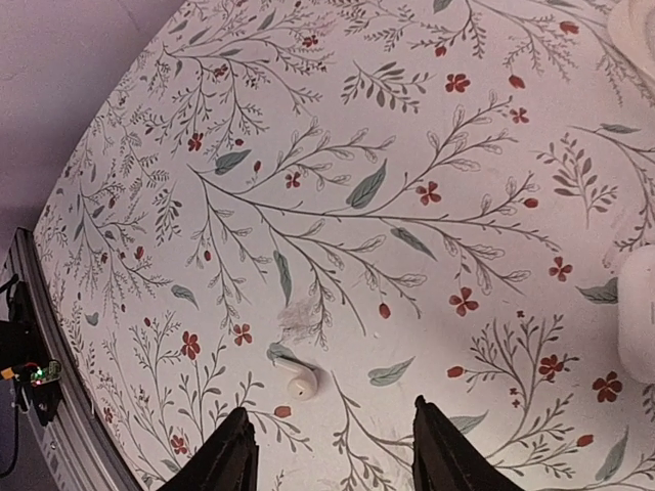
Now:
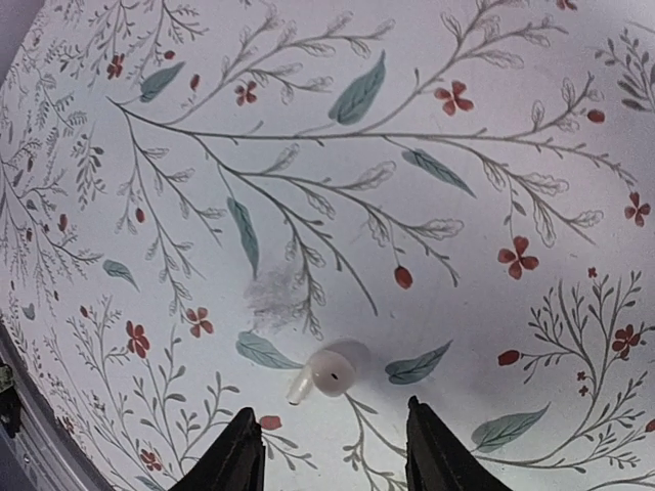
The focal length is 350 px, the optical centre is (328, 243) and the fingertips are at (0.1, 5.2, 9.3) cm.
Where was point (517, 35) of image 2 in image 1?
[478, 146]
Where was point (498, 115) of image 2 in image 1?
[458, 204]
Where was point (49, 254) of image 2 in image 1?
[122, 275]
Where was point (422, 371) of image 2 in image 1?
[393, 377]
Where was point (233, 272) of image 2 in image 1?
[272, 301]
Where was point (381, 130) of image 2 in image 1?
[378, 213]
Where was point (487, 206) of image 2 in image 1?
[444, 266]
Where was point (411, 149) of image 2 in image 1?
[397, 227]
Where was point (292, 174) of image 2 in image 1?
[319, 239]
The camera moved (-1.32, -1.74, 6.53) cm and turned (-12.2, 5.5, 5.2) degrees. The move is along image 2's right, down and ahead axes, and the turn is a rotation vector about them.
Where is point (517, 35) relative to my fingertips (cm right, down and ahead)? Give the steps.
In image 1: (478, 146)
Lens distortion: too large to triangulate
Depth by eye: about 10.8 cm
Right of the camera: about 7.5 cm
Down from the camera: about -8.3 cm
From the fingertips = (right, down, depth) - fingertips = (7.5, -8.3, 10.8) - (0.1, 5.2, 9.3) = (7.4, -13.5, 1.5) cm
Between the fingers? no
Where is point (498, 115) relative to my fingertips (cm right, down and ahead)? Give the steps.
In image 1: (458, 204)
Lens distortion: too large to triangulate
Depth by eye: about 11.2 cm
Right of the camera: about 6.2 cm
Down from the camera: about -4.7 cm
From the fingertips = (right, down, depth) - fingertips = (6.2, -4.7, 11.2) - (0.1, 5.2, 9.3) = (6.1, -9.9, 1.9) cm
Between the fingers? no
